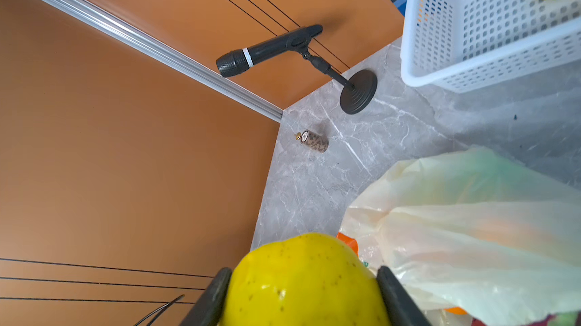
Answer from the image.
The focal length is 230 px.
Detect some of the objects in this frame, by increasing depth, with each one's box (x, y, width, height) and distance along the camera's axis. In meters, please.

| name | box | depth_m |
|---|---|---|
| black microphone | [216, 25, 107, 52] | 0.465 |
| black microphone stand | [298, 40, 79, 75] | 0.574 |

